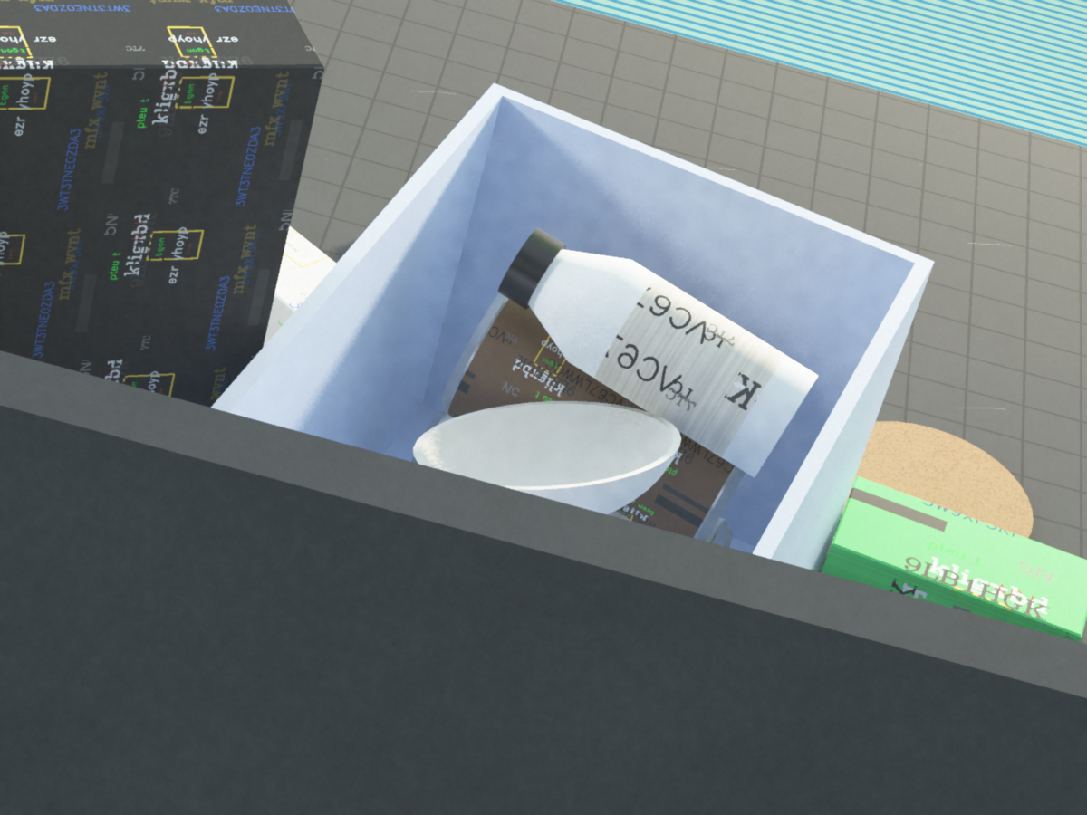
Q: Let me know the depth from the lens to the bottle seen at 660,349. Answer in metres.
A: 1.24
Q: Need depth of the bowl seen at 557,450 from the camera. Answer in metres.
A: 1.27
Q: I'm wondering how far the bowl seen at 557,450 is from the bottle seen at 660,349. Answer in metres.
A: 0.06
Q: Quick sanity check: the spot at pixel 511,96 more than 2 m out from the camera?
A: no
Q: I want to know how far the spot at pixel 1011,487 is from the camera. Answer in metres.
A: 1.50
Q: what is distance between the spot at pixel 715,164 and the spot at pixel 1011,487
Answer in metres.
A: 0.27
